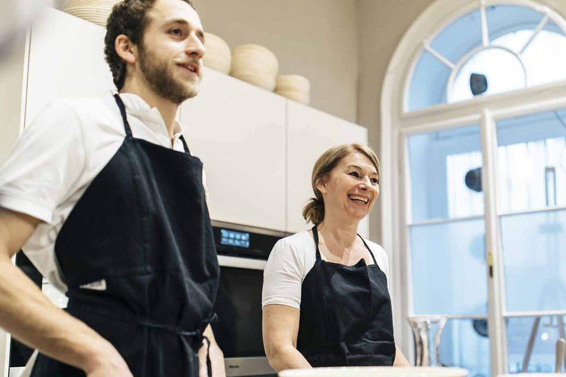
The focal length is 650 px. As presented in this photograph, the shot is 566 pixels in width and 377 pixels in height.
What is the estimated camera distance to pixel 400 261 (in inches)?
146

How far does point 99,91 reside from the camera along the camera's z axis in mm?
2237

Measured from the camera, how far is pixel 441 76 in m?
3.77

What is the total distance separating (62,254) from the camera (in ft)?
3.45

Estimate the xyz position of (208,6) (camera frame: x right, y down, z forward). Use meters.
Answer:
(-0.36, -0.89, 3.20)

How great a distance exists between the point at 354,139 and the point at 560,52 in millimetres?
1146

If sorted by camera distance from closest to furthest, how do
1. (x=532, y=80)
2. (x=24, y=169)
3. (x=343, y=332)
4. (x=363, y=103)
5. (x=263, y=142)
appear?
(x=24, y=169)
(x=343, y=332)
(x=263, y=142)
(x=532, y=80)
(x=363, y=103)

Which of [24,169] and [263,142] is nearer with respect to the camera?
[24,169]

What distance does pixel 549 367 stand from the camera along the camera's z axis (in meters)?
3.13

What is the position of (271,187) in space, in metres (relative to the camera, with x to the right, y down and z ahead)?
(-0.05, -0.01, 2.87)

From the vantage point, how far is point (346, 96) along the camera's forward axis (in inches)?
156

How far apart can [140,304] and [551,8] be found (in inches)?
120

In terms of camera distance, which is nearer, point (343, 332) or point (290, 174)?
point (343, 332)

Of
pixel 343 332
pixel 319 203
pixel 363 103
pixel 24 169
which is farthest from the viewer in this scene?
pixel 363 103

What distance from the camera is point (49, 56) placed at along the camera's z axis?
2.08m

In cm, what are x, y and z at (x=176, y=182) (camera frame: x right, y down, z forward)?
(-19, -1, 120)

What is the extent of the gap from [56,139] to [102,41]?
1.36 meters

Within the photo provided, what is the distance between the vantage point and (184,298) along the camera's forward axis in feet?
3.57

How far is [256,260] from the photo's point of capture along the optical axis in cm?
270

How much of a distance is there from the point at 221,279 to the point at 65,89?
92cm

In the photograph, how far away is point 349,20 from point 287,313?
277 centimetres

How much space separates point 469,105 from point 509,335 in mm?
1250

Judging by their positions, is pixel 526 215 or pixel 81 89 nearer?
pixel 81 89
